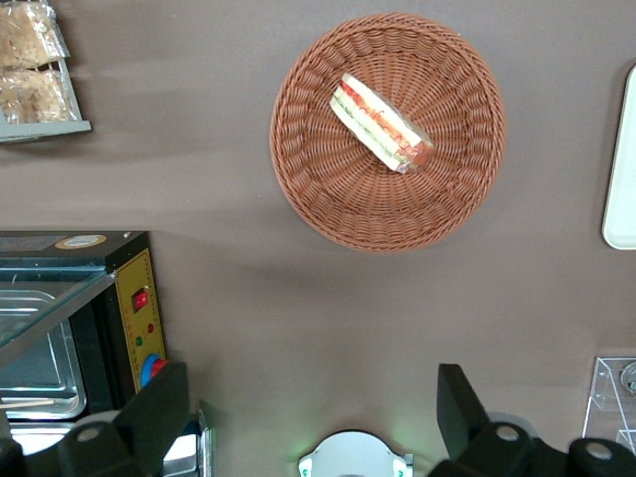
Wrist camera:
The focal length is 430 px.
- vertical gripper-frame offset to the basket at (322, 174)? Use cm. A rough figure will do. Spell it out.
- up: six centimetres
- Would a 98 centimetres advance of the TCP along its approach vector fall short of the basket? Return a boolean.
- false
